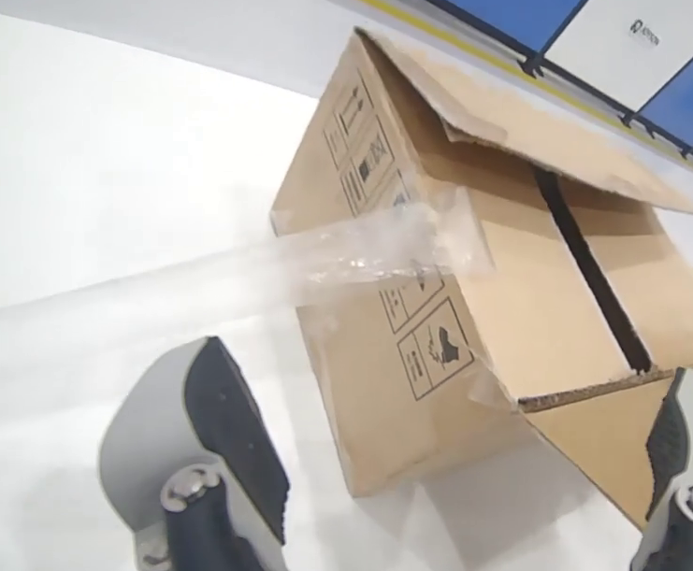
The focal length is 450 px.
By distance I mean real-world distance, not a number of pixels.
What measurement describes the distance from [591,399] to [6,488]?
0.933 ft

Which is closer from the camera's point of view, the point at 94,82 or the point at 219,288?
the point at 219,288

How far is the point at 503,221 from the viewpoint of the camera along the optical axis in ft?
0.815

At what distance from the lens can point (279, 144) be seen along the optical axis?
458 millimetres

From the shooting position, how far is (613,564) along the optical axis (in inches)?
13.14

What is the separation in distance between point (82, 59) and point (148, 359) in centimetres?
26.0

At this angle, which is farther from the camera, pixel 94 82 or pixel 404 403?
pixel 94 82

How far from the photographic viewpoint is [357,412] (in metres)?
0.273

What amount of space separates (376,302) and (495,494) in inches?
7.92

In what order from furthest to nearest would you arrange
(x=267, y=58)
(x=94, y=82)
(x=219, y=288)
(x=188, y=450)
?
(x=267, y=58) > (x=94, y=82) > (x=219, y=288) > (x=188, y=450)

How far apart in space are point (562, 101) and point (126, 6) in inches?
101.78

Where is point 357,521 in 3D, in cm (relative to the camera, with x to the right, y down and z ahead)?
(0.5, 15.4, 27.9)

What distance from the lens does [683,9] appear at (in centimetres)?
269.8

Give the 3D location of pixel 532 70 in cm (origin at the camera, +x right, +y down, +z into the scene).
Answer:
(121.3, -143.7, 294.3)

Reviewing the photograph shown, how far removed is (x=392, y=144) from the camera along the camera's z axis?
250 millimetres

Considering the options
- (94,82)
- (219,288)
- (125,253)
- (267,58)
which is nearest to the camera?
(219,288)

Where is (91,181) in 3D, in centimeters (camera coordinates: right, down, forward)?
(-16.8, -6.8, 35.0)

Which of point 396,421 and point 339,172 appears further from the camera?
point 339,172

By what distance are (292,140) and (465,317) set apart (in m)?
0.330

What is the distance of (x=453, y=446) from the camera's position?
20.5 cm

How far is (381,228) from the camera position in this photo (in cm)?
21.2

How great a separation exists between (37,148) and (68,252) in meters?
0.084

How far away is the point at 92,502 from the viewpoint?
239 mm
